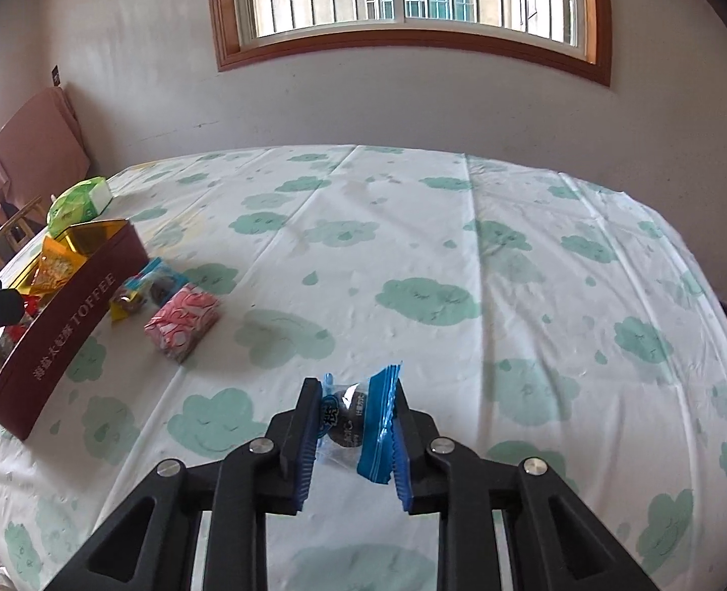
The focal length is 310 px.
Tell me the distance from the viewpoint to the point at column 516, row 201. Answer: 12.9 inches
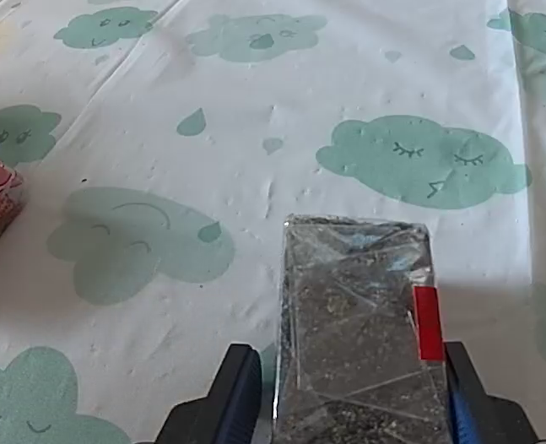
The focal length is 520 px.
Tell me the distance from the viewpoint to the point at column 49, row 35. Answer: 10.8 inches
